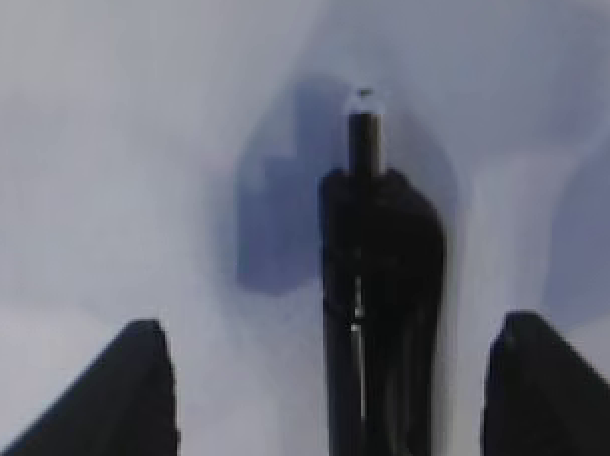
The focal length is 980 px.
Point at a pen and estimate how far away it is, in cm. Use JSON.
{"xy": [379, 228], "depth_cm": 12.1}
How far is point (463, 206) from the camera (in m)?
0.127
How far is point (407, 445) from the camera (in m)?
0.133
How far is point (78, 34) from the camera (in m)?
0.125
